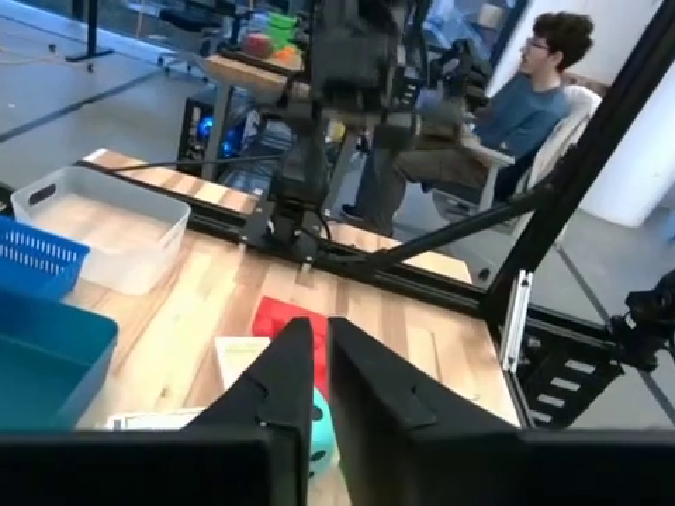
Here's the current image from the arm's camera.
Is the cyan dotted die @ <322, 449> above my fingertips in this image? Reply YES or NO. NO
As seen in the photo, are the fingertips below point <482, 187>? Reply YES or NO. YES
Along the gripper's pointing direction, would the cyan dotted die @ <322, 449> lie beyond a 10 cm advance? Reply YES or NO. YES
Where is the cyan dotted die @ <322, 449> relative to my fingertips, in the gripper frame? 2.3 cm to the right, 23.2 cm down and 21.3 cm forward
